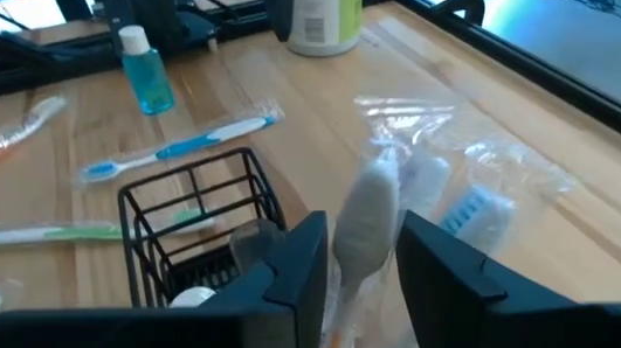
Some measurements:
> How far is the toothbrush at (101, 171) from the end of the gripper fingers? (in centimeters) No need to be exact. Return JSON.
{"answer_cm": 32}
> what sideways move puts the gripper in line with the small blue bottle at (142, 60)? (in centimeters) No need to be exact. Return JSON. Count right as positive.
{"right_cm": -20}
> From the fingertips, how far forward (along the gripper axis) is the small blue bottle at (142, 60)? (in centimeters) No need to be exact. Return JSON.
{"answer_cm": 29}
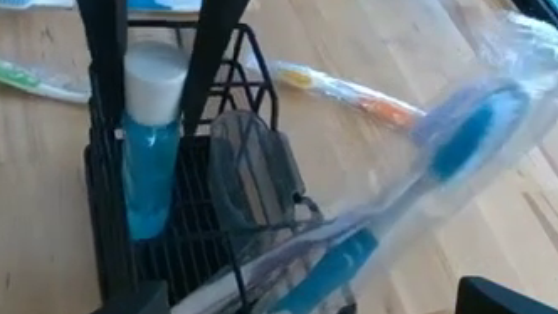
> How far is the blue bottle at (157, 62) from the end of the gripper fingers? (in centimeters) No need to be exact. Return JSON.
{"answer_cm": 11}
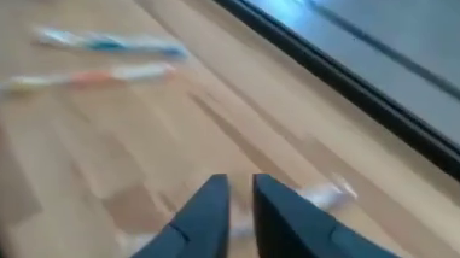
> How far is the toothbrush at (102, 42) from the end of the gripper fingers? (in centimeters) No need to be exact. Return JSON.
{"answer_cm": 41}
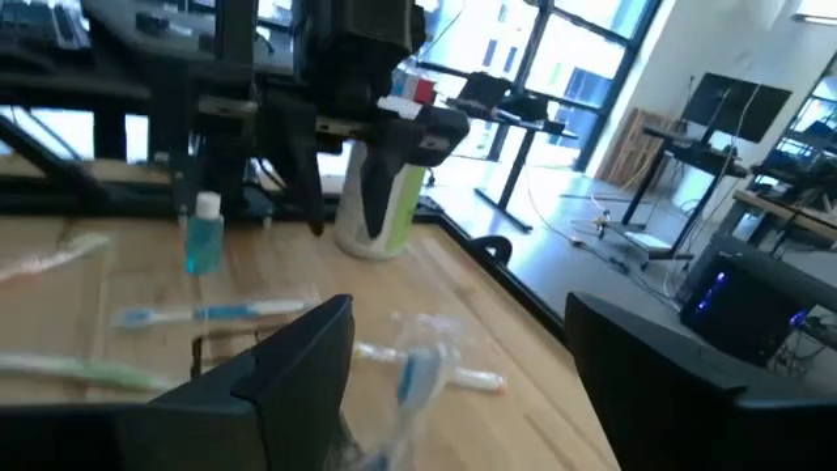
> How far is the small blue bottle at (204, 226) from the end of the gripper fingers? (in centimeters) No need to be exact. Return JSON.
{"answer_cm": 43}
